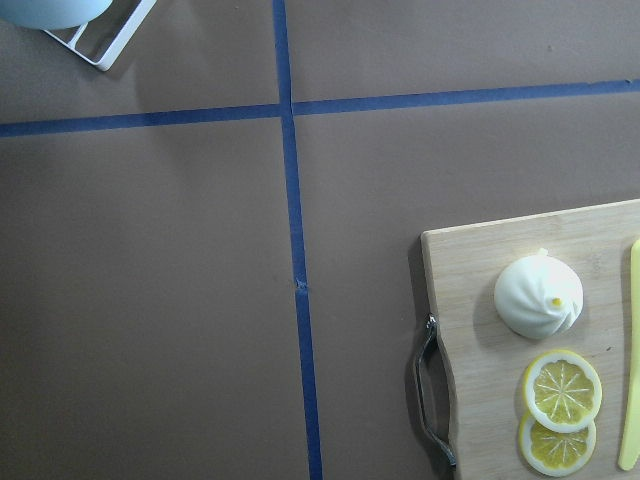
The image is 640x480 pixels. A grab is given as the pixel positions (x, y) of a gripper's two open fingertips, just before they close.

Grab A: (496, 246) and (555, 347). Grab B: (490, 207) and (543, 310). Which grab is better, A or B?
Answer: A

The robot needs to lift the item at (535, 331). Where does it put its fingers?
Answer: [[517, 348], [546, 242]]

